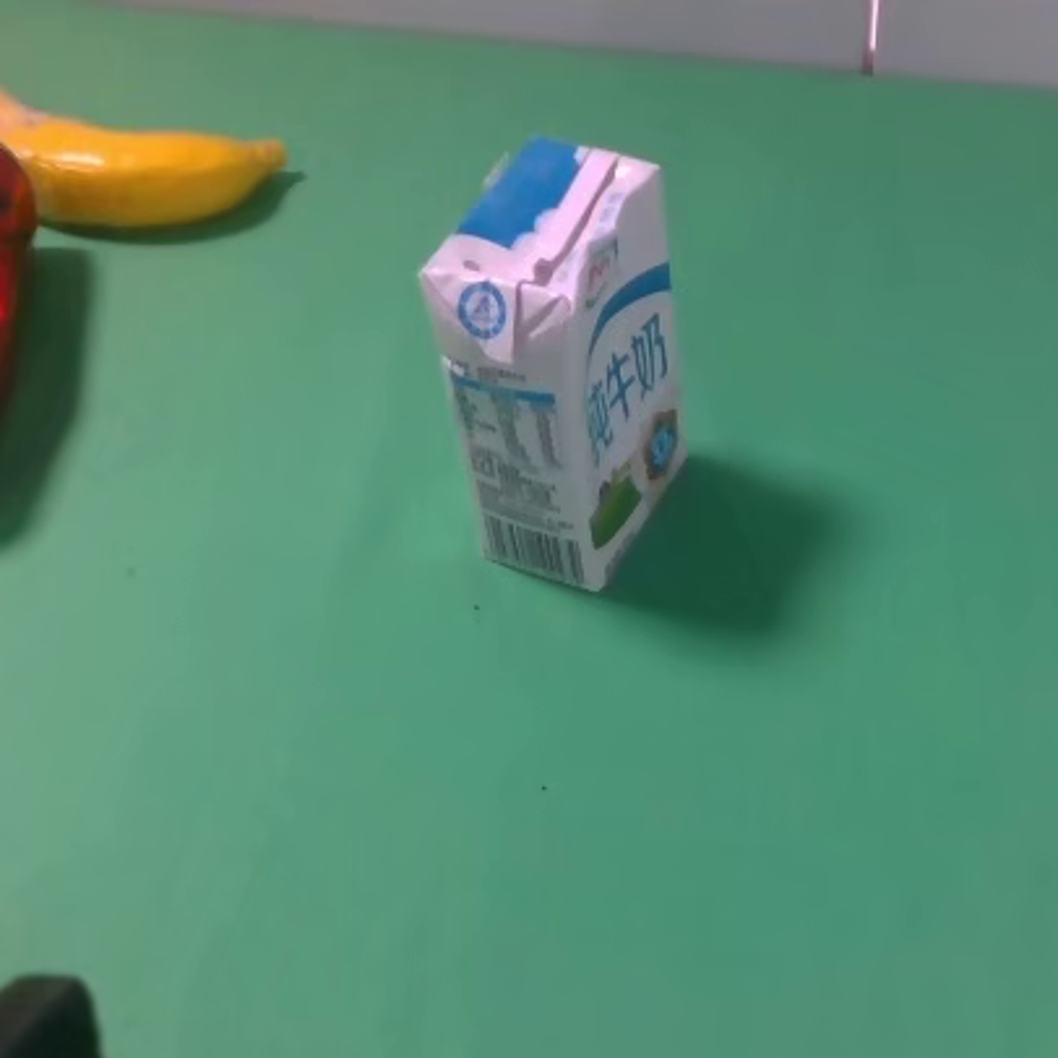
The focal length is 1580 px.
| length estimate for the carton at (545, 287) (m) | 0.13 |
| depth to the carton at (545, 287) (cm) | 41 |
